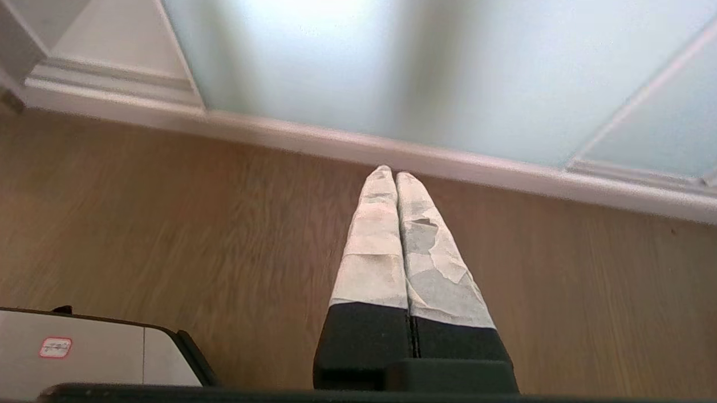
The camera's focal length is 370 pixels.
The real-world distance between pixel (x=208, y=273) and pixel (x=312, y=92) is approximately 42.5 centimetres.
The vector from pixel (x=287, y=134) to pixel (x=140, y=33) has a length of 48.1 centimetres.
The scene depth at pixel (x=287, y=134) is 85.5 centimetres.
Pixel (x=208, y=273) and pixel (x=140, y=33) differ in depth, and the closer of them is pixel (x=208, y=273).
